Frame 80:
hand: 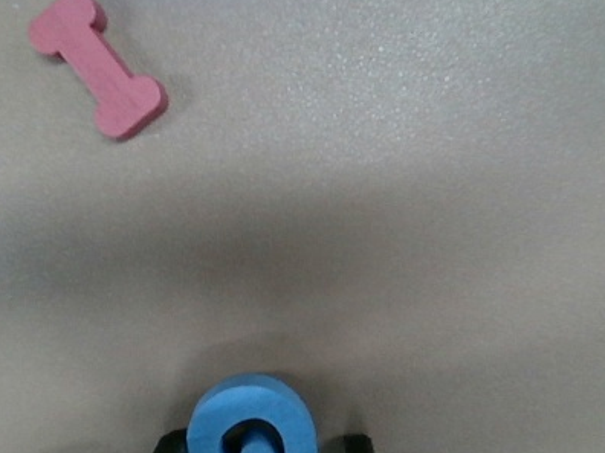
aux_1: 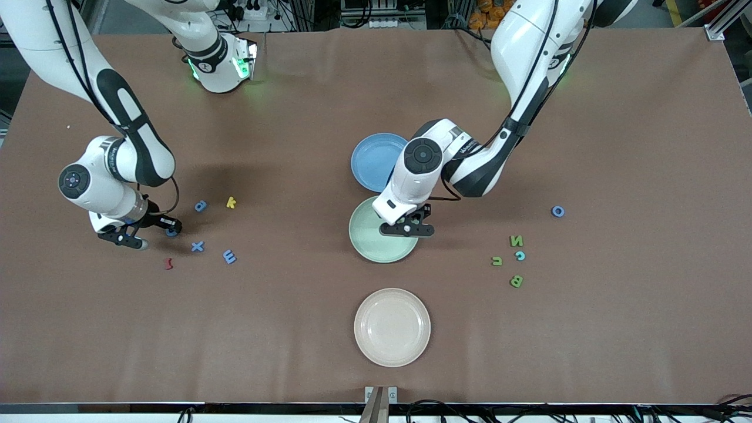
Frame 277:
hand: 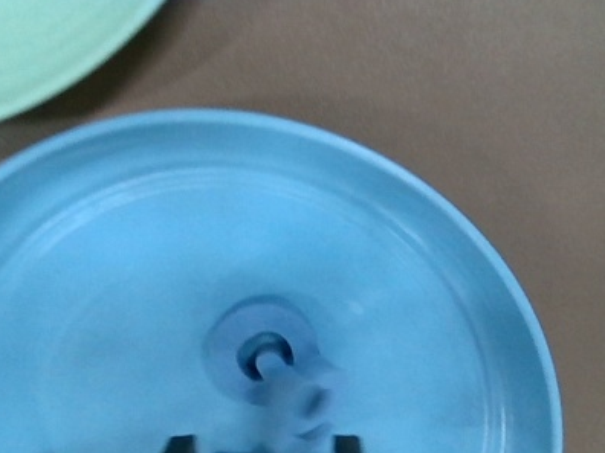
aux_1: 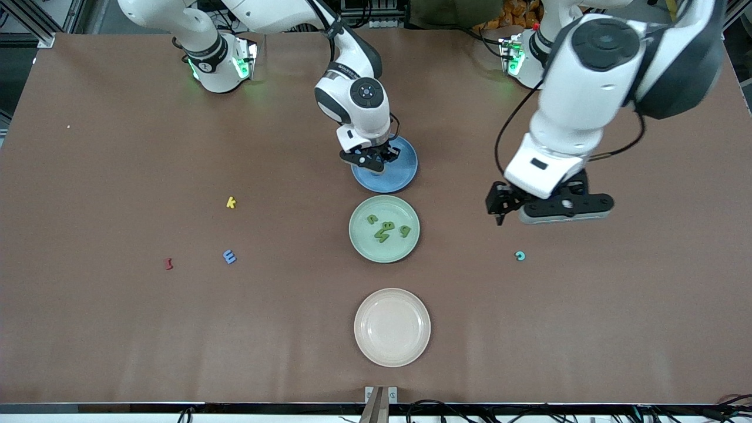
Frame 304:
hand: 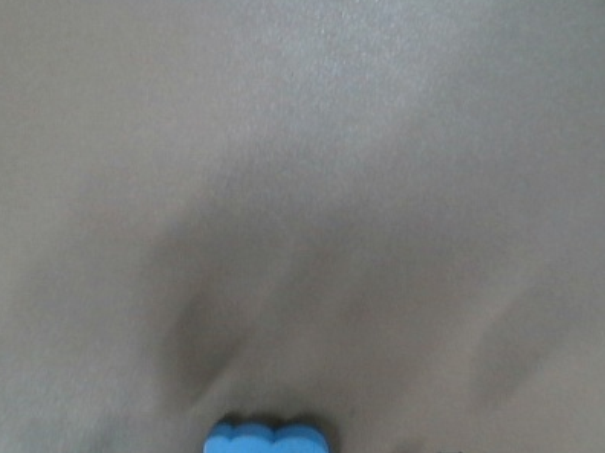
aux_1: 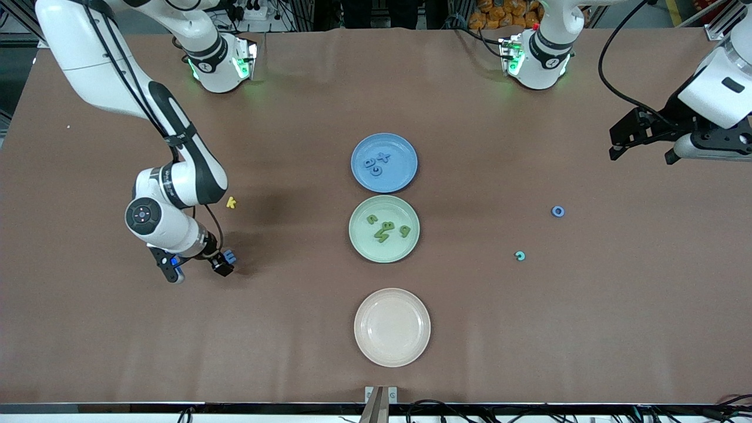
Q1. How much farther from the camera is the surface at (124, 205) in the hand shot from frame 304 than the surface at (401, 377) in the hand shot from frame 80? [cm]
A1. 2.4 centimetres

